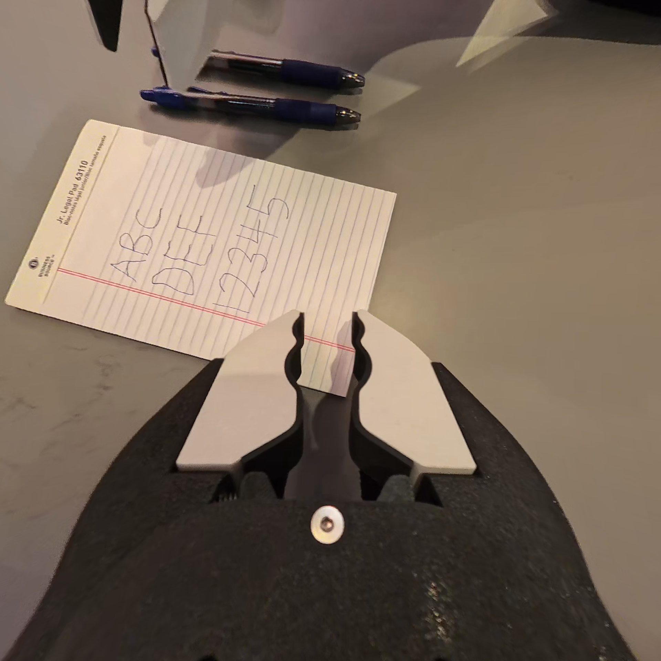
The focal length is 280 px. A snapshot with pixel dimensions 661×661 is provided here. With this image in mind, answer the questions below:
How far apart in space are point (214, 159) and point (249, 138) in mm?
26

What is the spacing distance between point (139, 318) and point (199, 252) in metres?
0.052

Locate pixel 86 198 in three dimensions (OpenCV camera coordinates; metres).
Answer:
(-0.152, -0.082, 0.173)

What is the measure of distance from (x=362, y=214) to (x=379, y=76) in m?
0.103

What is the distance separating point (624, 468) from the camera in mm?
150

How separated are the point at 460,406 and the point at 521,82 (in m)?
0.238

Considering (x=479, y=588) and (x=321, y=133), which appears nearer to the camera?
(x=479, y=588)

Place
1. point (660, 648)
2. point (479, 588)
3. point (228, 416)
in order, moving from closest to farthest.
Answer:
point (479, 588)
point (228, 416)
point (660, 648)

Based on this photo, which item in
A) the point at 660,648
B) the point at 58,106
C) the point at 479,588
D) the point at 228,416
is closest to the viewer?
the point at 479,588

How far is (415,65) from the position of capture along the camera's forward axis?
0.623 ft

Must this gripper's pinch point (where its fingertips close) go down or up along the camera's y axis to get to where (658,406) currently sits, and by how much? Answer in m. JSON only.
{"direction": "down", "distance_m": 0.050}

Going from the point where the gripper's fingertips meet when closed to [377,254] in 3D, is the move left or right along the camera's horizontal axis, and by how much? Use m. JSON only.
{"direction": "right", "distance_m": 0.030}

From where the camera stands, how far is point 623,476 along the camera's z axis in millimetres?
150

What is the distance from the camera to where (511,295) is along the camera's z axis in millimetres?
165

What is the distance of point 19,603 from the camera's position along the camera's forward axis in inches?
5.52

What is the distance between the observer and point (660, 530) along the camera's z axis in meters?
0.146

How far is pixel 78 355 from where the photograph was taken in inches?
6.28

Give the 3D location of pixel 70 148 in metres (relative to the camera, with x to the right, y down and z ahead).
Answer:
(-0.169, -0.118, 0.180)

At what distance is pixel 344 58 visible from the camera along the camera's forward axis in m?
0.191

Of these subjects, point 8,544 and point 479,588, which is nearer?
point 479,588

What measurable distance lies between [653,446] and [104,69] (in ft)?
1.349

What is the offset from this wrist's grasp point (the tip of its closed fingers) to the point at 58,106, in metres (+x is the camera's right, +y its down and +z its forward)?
(-0.180, -0.141, 0.040)

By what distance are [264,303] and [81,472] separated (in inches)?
5.27

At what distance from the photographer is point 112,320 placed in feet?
0.529

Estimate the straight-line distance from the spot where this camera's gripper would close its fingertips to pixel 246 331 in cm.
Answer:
5.1

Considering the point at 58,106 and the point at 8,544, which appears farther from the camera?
the point at 58,106

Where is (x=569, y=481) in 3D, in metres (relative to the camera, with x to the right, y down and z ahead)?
(0.129, 0.081, 0.149)
